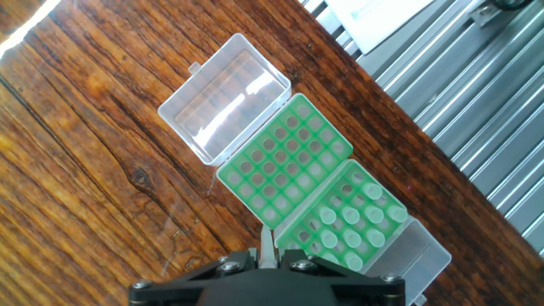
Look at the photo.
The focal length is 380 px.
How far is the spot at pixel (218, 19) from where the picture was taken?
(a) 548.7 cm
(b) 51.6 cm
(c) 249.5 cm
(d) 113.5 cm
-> (b) 51.6 cm
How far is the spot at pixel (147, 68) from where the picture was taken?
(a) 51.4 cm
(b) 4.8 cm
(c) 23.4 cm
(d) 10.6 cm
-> (a) 51.4 cm
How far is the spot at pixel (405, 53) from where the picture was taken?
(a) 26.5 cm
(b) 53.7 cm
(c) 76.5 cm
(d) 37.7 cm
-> (b) 53.7 cm
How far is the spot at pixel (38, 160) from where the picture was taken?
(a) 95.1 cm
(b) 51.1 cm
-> (b) 51.1 cm
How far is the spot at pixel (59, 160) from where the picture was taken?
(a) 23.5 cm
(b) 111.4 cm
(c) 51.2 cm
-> (c) 51.2 cm
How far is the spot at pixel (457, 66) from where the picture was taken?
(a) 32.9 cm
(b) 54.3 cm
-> (b) 54.3 cm
